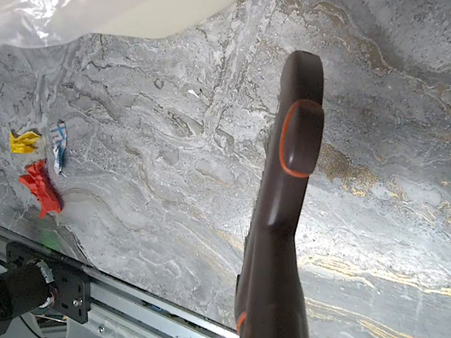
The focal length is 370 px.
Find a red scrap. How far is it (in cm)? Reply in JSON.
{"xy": [36, 181], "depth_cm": 53.8}
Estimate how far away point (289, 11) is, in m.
0.336
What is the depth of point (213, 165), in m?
0.399
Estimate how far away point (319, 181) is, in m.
0.342
